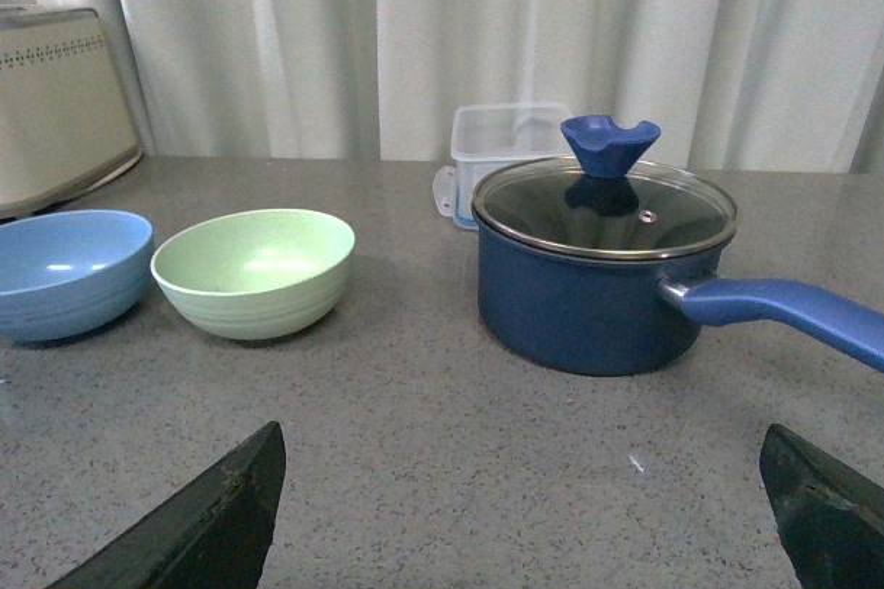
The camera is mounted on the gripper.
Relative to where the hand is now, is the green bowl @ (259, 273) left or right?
Left
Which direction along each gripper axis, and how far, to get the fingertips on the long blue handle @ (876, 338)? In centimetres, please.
Right 15.5 cm, then down 5.5 cm, then forward 11.6 cm
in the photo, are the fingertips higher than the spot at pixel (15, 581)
Yes
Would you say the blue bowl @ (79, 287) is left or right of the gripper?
Left
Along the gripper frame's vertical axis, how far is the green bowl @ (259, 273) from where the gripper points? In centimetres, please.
Down 12.8 cm
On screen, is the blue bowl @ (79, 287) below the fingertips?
No
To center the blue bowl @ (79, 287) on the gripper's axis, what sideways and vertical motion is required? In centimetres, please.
Left 25.0 cm, then down 9.8 cm
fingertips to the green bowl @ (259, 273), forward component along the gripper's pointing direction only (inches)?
About 12.6 in
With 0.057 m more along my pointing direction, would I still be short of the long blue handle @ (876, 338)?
Yes
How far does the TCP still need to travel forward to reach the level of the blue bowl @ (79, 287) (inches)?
About 9.4 in
